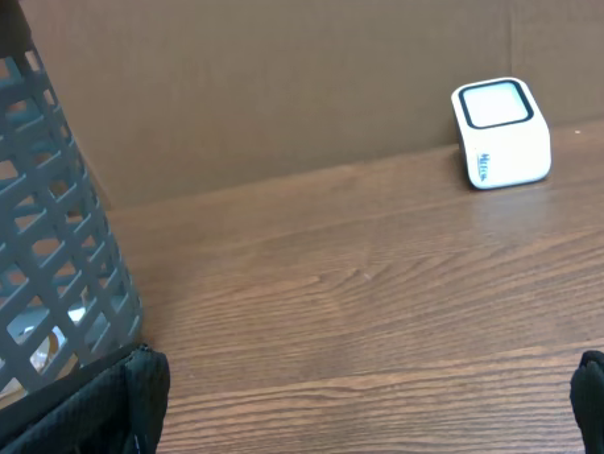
> How far to the side of the end effector does the grey basket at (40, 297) lie? Roughly is fine. Tell me briefly.
For the grey basket: 18 centimetres to the left.
> Approach-axis distance from fingertips to the grey basket, please. Roughly is fine. Tell me briefly.
Around 12 centimetres forward.
